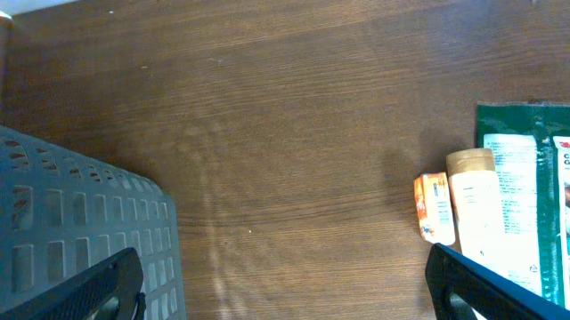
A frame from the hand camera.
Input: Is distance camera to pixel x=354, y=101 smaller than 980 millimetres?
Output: yep
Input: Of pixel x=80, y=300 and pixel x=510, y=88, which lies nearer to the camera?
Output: pixel x=80, y=300
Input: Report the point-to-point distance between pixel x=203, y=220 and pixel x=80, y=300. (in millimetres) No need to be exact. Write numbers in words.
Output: three hundred forty-four millimetres
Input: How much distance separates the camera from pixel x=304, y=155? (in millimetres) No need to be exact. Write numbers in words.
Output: three hundred ninety-five millimetres
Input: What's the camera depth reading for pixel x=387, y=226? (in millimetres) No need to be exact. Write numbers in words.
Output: three hundred sixty-two millimetres
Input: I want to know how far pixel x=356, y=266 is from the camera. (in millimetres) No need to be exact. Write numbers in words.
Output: three hundred sixty millimetres
